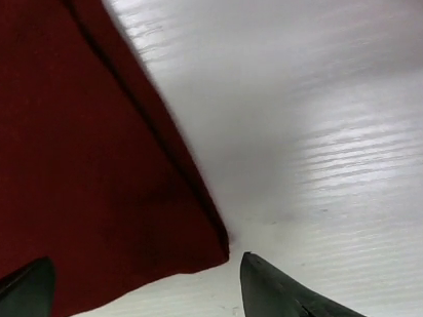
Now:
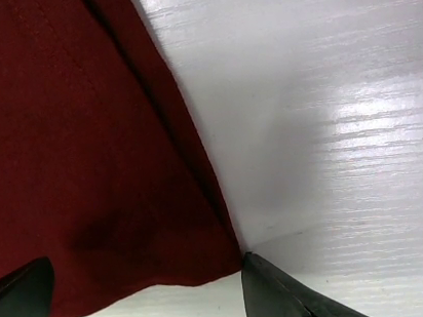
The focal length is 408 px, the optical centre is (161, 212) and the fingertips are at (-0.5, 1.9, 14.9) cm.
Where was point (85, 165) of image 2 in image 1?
[92, 175]
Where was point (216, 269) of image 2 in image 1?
[206, 260]
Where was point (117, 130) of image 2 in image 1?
[118, 144]
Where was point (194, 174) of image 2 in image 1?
[184, 178]
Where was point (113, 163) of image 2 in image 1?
[115, 172]
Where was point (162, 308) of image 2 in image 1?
[163, 300]
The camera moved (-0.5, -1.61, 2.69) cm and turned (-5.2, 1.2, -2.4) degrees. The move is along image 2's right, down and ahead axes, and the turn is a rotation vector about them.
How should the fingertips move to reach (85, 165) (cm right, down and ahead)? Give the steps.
In image 1: (92, 175)
Lens distortion: small
Corrected for the turn = (92, 175) rotated by (5.2, -1.2, 2.4) degrees = (85, 134)
Shift in y = 134 - 165 = -31 px
Pixels from centre = 134 - 212 = -78 px
Depth = (focal length * move down - pixels from centre * move ahead) / shift = (408 * (-1.61) - (-78) * 2.69) / (-31) = (-656.88 - (-209.82)) / (-31) = -447.06 / (-31) = 14.4 cm
Right of the camera = (x - centre x) * depth / focal length = (85 - 161) * 14.4 / 408 = -2.7 cm
Down from the camera = (y - centre y) * depth / focal length = (165 - 212) * 14.4 / 408 = -1.7 cm
Offset = (right, down, depth) - fingertips = (-2.7, -1.7, 14.4) - (-0.5, 1.9, 14.9) = (-2.2, -3.6, -0.5) cm
Between the fingers? no
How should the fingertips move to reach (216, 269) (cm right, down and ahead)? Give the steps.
In image 1: (206, 260)
Lens distortion: small
Corrected for the turn = (206, 260) rotated by (5.2, -1.2, 2.4) degrees = (196, 224)
Shift in y = 224 - 269 = -45 px
Pixels from centre = 224 - 212 = 12 px
Depth = (focal length * move down - pixels from centre * move ahead) / shift = (408 * (-1.61) - 12 * 2.69) / (-45) = (-656.88 - 32.28) / (-45) = -689.16 / (-45) = 15.3 cm
Right of the camera = (x - centre x) * depth / focal length = (216 - 161) * 15.3 / 408 = 2.1 cm
Down from the camera = (y - centre y) * depth / focal length = (269 - 212) * 15.3 / 408 = 2.1 cm
Offset = (right, down, depth) - fingertips = (2.1, 2.1, 15.3) - (-0.5, 1.9, 14.9) = (2.6, 0.2, 0.4) cm
Between the fingers? maybe
